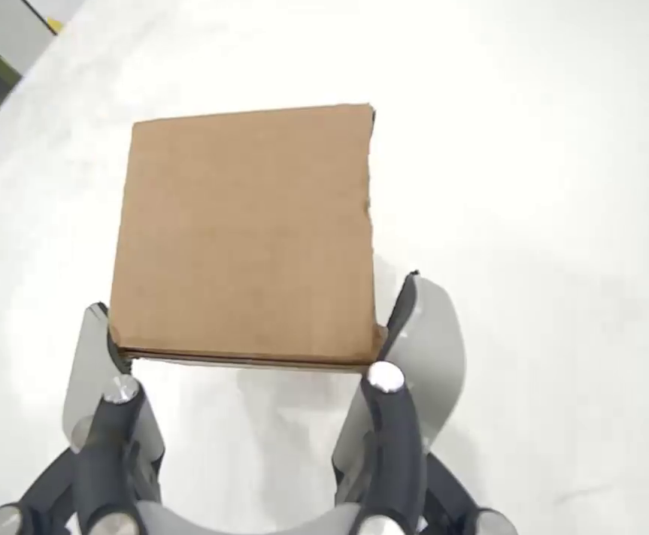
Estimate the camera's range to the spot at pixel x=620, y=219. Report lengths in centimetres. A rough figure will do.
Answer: 21 cm.
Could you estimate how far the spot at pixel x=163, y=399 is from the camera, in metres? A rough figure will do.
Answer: 0.23 m.
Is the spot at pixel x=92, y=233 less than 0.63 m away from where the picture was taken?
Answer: Yep.
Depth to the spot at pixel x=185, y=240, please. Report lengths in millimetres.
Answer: 103 mm.
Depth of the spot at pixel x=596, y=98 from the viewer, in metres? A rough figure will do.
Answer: 0.23 m.
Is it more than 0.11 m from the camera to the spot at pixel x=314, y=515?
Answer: Yep.
